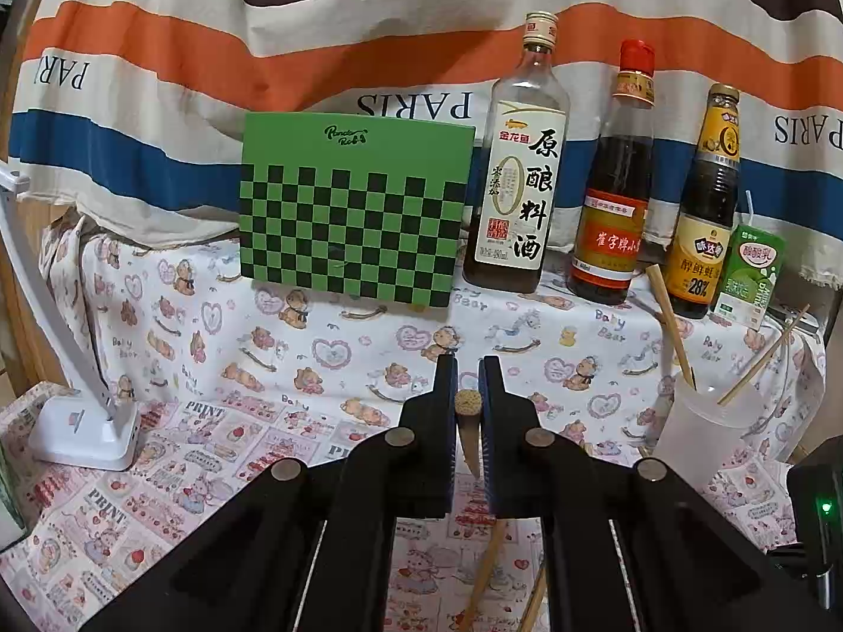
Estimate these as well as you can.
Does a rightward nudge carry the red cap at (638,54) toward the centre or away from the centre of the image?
away from the centre
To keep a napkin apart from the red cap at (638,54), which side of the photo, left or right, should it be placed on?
left
